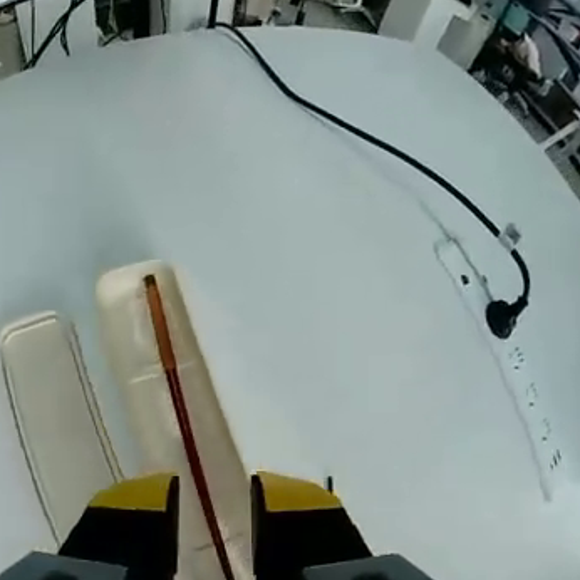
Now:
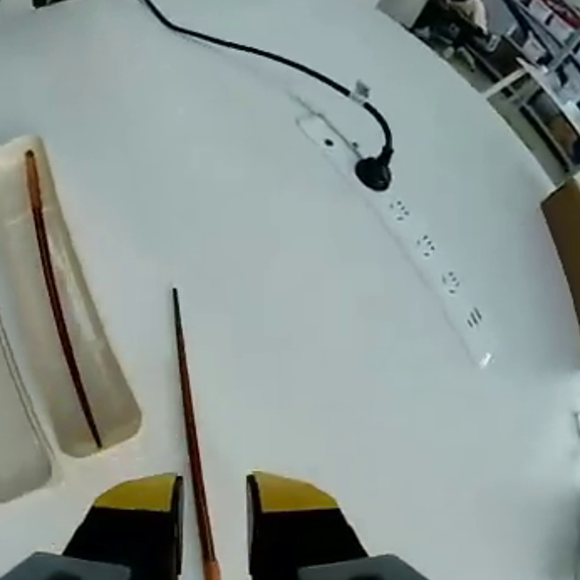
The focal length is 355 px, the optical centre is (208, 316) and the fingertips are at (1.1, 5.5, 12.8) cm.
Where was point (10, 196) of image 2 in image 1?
[131, 342]
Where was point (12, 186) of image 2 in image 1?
[132, 326]
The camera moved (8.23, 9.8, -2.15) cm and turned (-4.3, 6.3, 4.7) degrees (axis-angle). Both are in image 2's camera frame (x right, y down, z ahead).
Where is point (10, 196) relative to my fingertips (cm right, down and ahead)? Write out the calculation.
Same point in image 1: (131, 342)
Lens distortion: too large to triangulate
Depth ~ 23.1 cm
Right of the camera ~ -15.2 cm
Down from the camera ~ -9.2 cm
From the fingertips = (right, down, depth) - fingertips = (-15.2, -9.2, 23.1) - (1.1, 5.5, 12.8) = (-16.3, -14.7, 10.3) cm
If I closed now, would that point be between the fingertips? no
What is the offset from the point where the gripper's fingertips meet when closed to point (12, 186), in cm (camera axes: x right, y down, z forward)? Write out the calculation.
Same point in image 1: (132, 326)
Lens distortion: too large to triangulate
Depth ~ 23.3 cm
Right of the camera ~ -15.3 cm
Down from the camera ~ -10.1 cm
From the fingertips = (right, down, depth) - fingertips = (-15.3, -10.1, 23.3) - (1.1, 5.5, 12.8) = (-16.4, -15.6, 10.5) cm
If I closed now, would that point be between the fingertips? no
